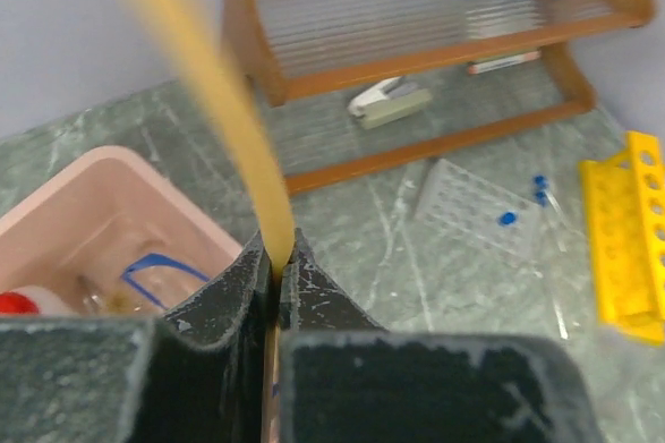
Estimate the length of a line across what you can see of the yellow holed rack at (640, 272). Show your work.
Real size ≈ 23.3 cm
Edge pixels: (614, 155), (660, 345)
Size in the image = √((660 − 614)² + (345 − 155)²) = 195 px
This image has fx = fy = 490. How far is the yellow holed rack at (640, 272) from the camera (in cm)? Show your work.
Distance from the camera = focal length × real size ÷ size in the image = 490 × 23.3 ÷ 195 = 58.5 cm
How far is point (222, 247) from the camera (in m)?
0.392
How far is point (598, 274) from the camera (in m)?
0.592
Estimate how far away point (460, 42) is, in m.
0.538
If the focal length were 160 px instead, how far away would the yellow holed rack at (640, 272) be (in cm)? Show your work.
Distance from the camera = focal length × real size ÷ size in the image = 160 × 23.3 ÷ 195 = 19.1 cm
